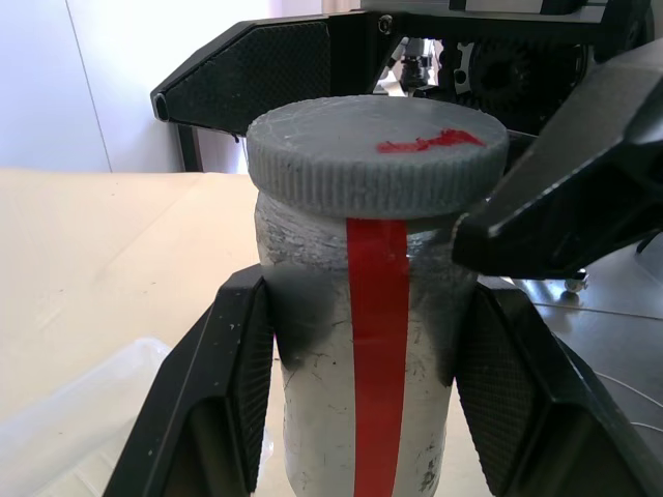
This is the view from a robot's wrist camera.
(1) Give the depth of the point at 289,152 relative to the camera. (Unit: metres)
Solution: 0.062 metres
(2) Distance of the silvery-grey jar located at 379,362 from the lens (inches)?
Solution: 2.9 inches
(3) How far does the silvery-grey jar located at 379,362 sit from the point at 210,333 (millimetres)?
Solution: 30 millimetres
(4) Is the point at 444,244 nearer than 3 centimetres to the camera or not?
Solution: No
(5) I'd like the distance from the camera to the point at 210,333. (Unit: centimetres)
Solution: 6.8 centimetres
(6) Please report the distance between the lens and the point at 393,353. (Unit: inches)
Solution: 2.9 inches
